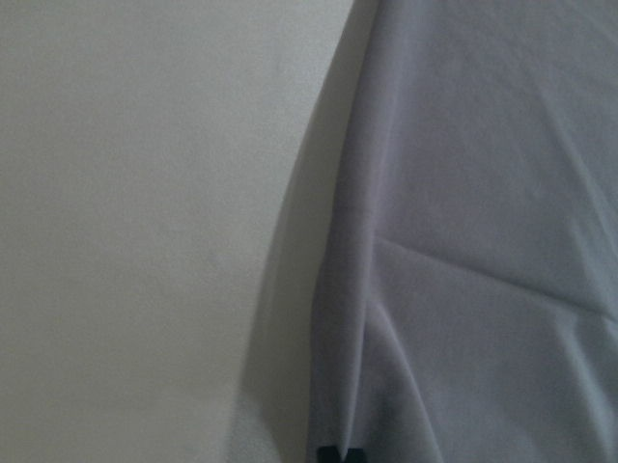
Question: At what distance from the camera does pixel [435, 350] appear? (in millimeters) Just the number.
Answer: 211

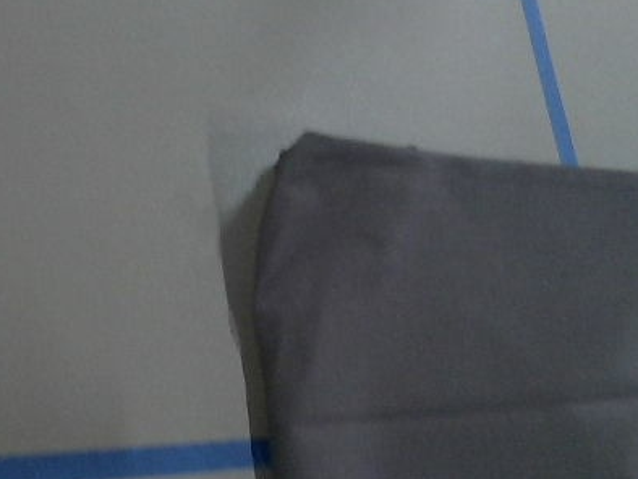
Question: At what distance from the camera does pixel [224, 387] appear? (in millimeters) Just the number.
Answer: 256

